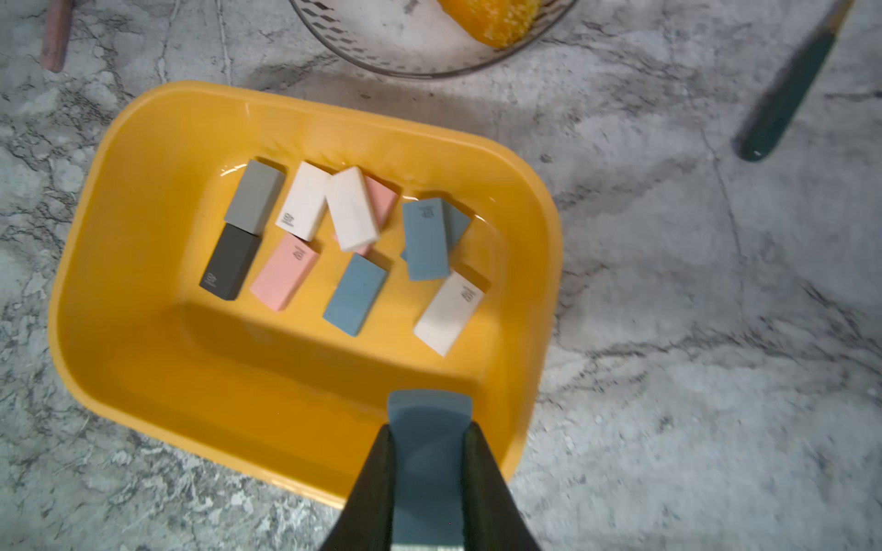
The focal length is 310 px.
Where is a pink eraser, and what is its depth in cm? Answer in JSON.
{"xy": [292, 261], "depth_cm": 20.4}
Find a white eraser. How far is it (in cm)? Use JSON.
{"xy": [448, 312], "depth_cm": 18.9}
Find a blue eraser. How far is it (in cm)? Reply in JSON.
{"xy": [363, 280], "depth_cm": 19.6}
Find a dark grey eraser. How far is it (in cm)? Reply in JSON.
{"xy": [262, 180], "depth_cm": 21.3}
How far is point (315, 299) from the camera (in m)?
0.21
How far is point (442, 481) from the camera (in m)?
0.09
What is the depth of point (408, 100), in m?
0.22
